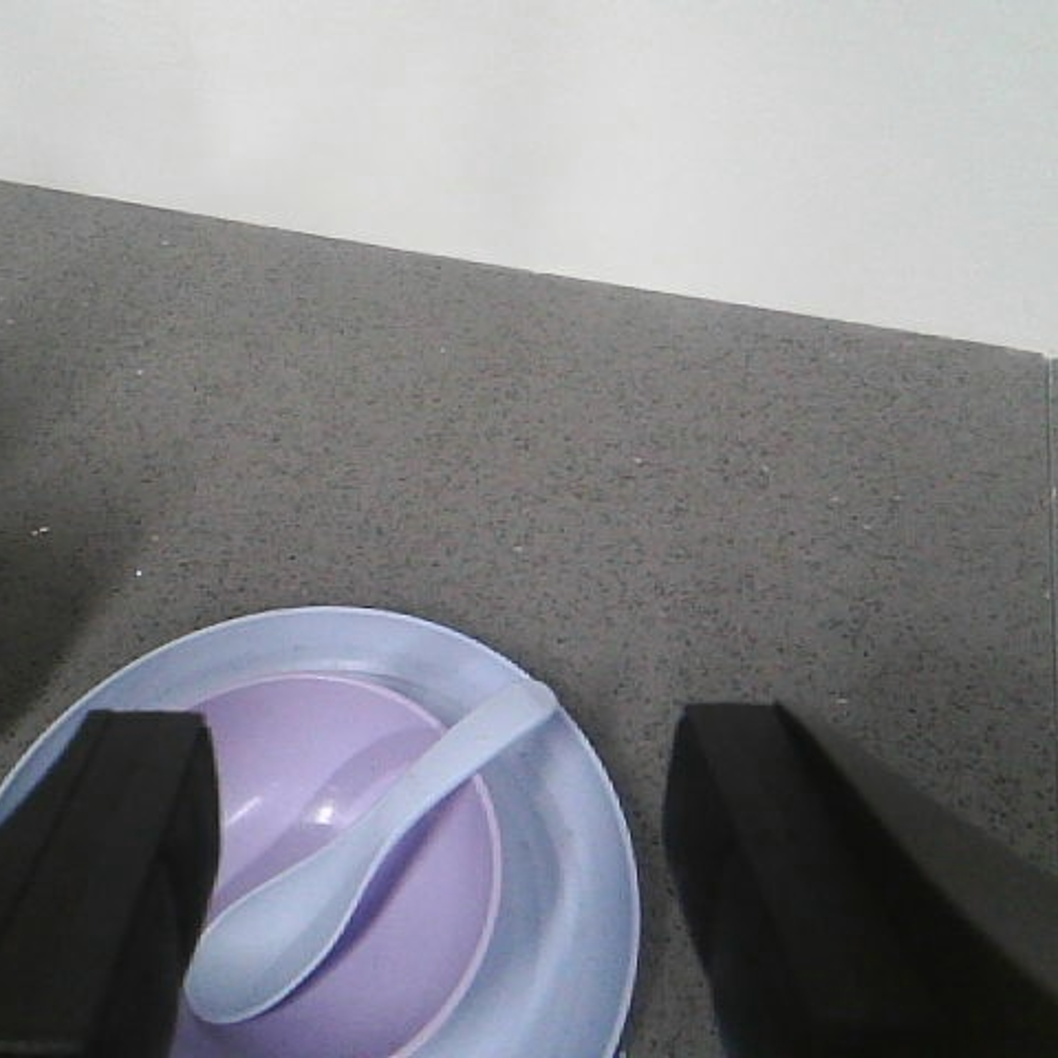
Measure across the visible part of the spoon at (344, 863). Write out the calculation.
Real span ~ 14.9 cm
Endpoints: (195, 1013), (529, 679)
Span in the image = sqrt((529 - 195)**2 + (1013 - 679)**2) = 472 px
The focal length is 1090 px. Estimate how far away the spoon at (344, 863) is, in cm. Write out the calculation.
Distance = focal length * real span / span in the image = 1090 * 14.9 / 472 = 34.4 cm
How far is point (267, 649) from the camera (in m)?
0.43
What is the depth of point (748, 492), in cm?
51.4
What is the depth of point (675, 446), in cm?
53.9
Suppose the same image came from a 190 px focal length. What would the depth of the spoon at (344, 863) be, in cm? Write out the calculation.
Distance = focal length * real span / span in the image = 190 * 14.9 / 472 = 6.0 cm
